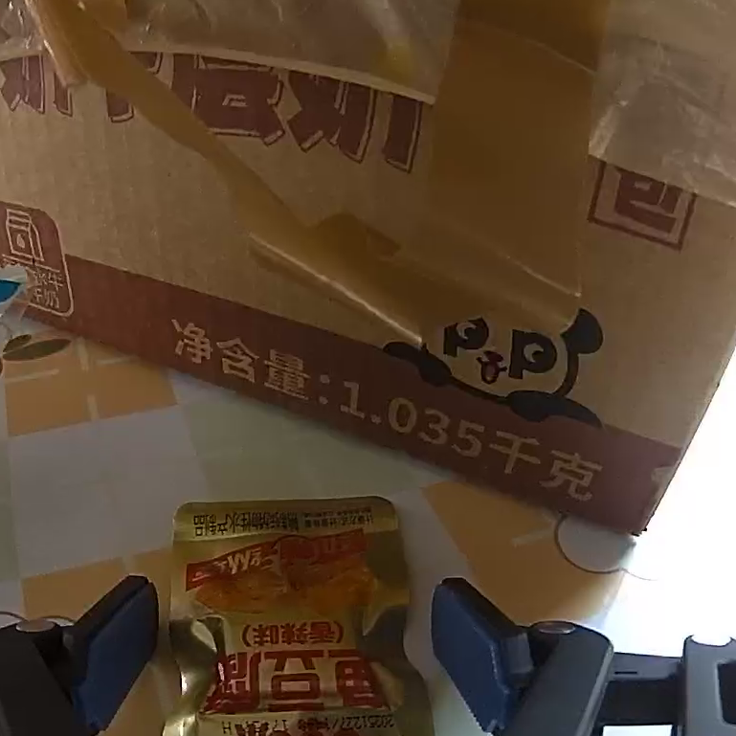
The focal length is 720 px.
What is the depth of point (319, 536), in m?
0.18
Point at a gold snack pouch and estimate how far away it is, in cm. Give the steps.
Pixel: (289, 596)
Endpoints: (171, 646), (403, 642)
Size in pixels = √((403 − 171)² + (646 − 642)²) = 232 px
Actual size ≈ 5.3 cm
Distance from the camera = focal length × actual size / size in pixels = 720 × 5.3 / 232 = 16.4 cm
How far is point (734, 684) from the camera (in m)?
0.07
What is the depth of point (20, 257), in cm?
22.9
